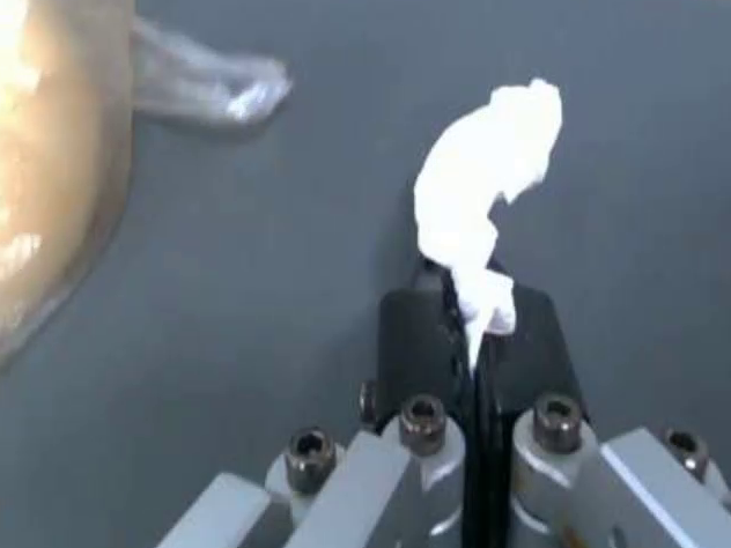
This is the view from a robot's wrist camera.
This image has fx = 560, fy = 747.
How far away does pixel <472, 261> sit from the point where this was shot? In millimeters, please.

122mm

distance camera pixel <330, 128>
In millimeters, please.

158mm

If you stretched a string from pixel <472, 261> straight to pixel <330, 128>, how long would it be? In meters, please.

0.057m

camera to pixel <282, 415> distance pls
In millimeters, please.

123mm

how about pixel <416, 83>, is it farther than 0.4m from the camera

No

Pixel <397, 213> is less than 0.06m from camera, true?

No

